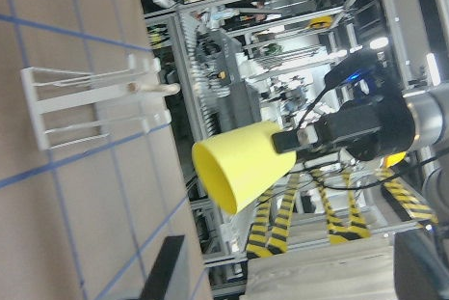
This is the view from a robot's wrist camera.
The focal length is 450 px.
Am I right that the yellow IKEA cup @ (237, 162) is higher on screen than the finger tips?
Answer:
yes
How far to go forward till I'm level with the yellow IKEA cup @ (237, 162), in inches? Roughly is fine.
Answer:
11 inches
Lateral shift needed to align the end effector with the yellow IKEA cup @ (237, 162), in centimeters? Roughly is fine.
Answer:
3 centimeters left
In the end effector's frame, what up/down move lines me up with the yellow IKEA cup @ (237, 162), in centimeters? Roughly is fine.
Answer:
4 centimeters down
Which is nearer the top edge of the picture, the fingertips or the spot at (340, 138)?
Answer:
the spot at (340, 138)
